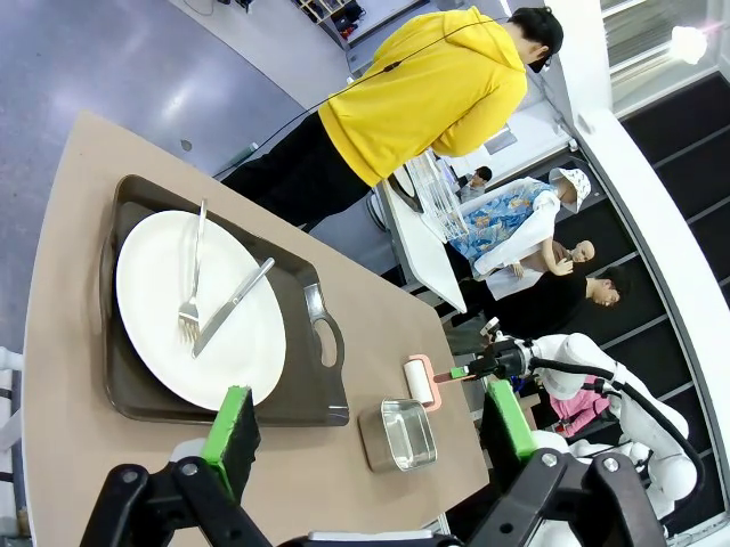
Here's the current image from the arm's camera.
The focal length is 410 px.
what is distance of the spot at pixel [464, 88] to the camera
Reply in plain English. The picture puts the spot at pixel [464, 88] at a depth of 1.08m.
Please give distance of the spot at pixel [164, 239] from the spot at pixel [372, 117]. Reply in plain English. A string stretched from the spot at pixel [164, 239] to the spot at pixel [372, 117] would measure 0.87m.
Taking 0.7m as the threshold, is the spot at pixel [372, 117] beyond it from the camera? yep
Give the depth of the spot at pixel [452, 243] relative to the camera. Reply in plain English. The camera depth at the spot at pixel [452, 243] is 2.34m.
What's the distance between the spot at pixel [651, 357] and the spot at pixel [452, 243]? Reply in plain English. Taking depth into account, the spot at pixel [651, 357] and the spot at pixel [452, 243] are 2.65m apart.
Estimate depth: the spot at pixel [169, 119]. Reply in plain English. Judging by eye, the spot at pixel [169, 119] is 1.87m from the camera.
